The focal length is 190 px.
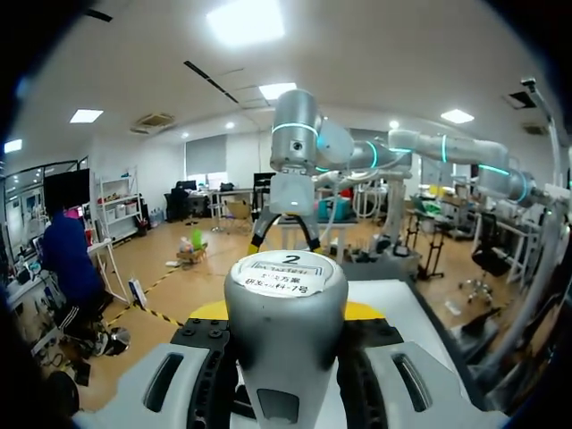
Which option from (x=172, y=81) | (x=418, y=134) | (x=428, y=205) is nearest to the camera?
(x=418, y=134)

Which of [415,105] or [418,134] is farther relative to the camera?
[415,105]

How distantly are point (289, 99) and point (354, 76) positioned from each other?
270.4 cm

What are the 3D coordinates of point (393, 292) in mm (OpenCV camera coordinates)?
(363, 252, 564)

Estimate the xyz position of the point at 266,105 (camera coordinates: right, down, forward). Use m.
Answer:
(-0.496, -2.396, 3.381)

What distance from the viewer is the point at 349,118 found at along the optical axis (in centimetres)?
407.5

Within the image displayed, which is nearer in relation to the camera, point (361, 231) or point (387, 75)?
point (387, 75)

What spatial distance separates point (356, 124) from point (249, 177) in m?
3.35

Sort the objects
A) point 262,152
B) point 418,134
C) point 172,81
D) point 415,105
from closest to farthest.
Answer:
point 418,134, point 172,81, point 415,105, point 262,152

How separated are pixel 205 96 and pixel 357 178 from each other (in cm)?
285.3

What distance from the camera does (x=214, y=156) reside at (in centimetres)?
502.5

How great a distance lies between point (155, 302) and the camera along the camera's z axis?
148.4 centimetres

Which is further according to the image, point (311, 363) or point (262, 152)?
point (262, 152)

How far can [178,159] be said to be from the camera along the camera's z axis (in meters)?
5.02

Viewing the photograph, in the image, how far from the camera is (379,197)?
156.95 inches

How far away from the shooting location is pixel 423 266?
1958 millimetres

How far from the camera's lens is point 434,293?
1515 mm

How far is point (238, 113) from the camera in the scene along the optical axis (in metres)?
3.51

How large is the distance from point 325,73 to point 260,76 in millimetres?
941

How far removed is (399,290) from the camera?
0.57m

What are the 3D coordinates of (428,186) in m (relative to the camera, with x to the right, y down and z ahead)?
(3.387, -0.863, 3.701)

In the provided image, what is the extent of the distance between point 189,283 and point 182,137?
4389mm

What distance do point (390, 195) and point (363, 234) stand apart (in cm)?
141.7
